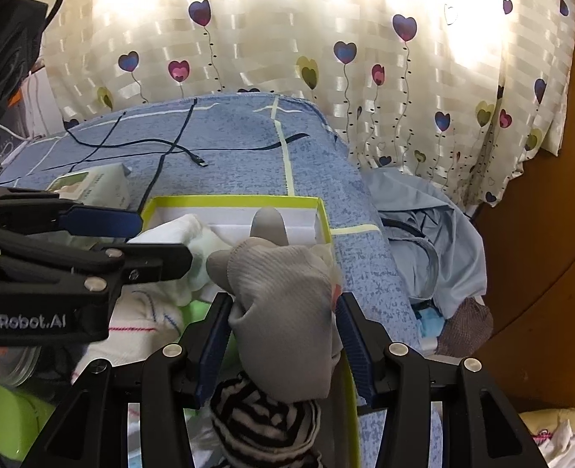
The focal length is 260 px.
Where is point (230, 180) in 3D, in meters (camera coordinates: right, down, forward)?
(-0.064, -0.060, 0.287)

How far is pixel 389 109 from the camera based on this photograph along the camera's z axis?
54.4cm

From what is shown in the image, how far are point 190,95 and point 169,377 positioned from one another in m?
0.556

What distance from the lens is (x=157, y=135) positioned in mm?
371

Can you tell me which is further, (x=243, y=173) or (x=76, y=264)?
(x=243, y=173)

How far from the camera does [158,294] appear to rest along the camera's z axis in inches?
5.28

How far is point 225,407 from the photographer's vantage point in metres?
0.103

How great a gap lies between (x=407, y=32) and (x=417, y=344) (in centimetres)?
59.3

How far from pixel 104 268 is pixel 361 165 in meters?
0.652

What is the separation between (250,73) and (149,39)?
232 millimetres

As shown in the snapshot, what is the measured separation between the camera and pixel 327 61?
1.403ft

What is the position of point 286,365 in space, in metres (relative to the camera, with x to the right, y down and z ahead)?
(0.000, 0.058, 0.106)

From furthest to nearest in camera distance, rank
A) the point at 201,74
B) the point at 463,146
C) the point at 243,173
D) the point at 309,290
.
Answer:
the point at 463,146 → the point at 201,74 → the point at 243,173 → the point at 309,290

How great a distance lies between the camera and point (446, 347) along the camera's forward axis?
1.571ft

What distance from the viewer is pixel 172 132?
378mm

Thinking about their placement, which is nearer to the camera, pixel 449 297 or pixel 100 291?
pixel 100 291

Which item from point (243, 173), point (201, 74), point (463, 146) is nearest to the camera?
point (243, 173)

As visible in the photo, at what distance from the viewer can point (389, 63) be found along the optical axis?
1.497ft

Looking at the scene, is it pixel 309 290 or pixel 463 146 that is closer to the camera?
pixel 309 290

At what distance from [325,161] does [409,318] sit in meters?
0.207

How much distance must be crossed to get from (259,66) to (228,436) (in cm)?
55.8

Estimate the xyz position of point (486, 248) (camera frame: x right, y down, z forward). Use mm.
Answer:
(681, 49, 705)

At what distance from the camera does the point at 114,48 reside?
13.59 inches
